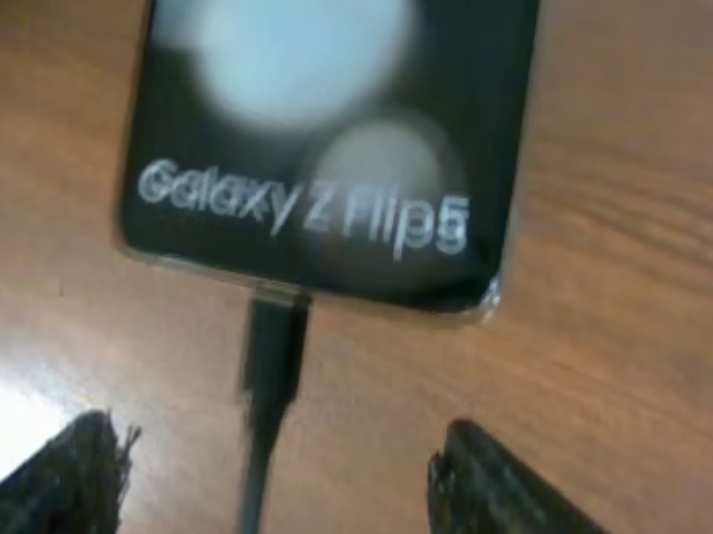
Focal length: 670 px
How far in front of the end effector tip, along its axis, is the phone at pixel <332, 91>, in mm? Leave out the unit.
31
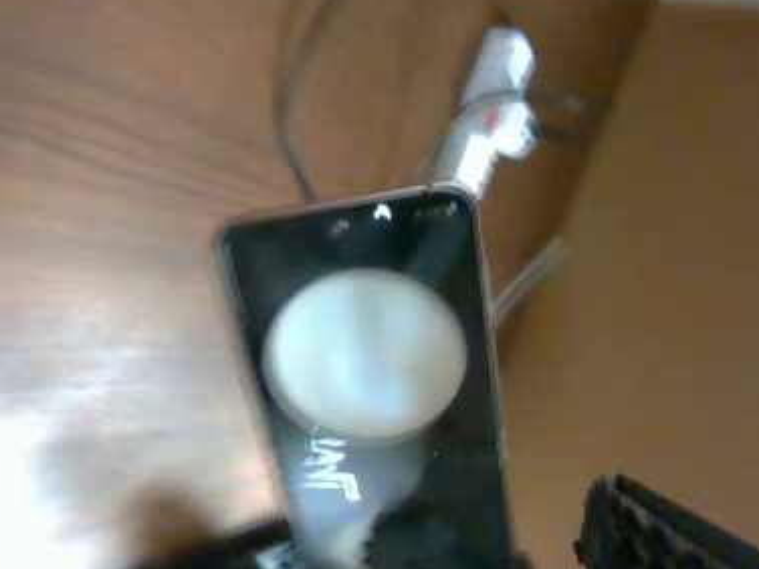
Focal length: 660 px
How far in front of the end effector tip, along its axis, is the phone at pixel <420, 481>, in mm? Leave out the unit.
96
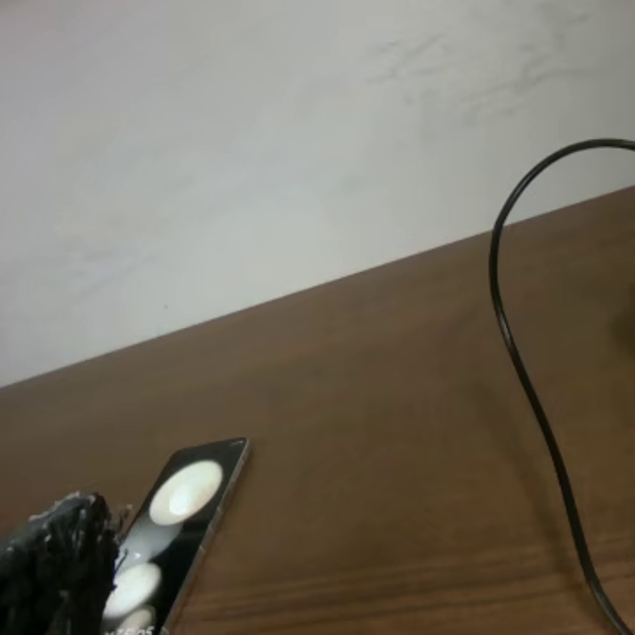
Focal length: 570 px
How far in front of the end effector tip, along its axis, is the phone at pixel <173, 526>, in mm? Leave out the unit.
216
